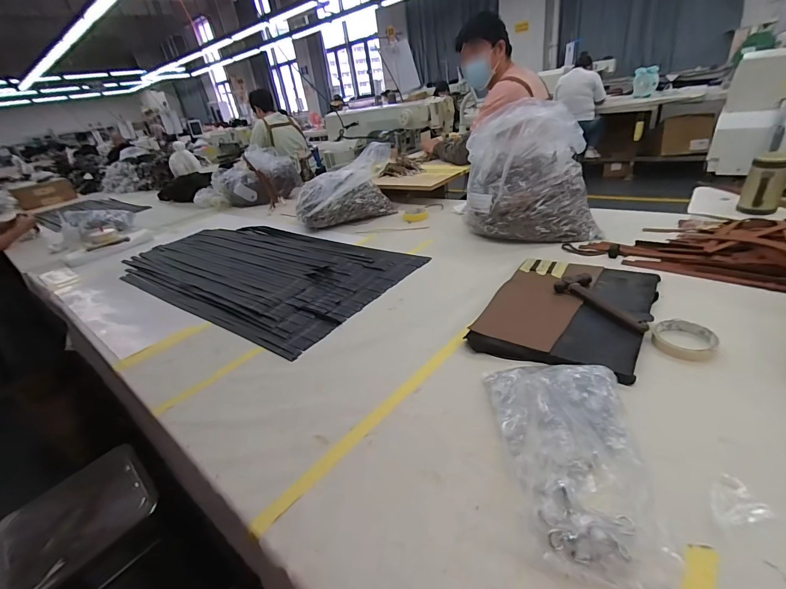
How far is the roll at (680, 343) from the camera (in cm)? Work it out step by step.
Opposite edges: (649, 329), (716, 350)
Actual size ~ 11.6 cm
Apparent size = sqrt((716 - 649)**2 + (350 - 329)**2) = 70 px
Focal length ~ 360 px
Distance = focal length * actual size / apparent size = 360 * 11.6 / 70 = 59.7 cm
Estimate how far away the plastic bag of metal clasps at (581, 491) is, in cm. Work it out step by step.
Opposite edges: (543, 366), (624, 588)
Actual size ~ 29.0 cm
Apparent size = sqrt((624 - 543)**2 + (588 - 366)**2) = 236 px
Distance = focal length * actual size / apparent size = 360 * 29.0 / 236 = 44.2 cm
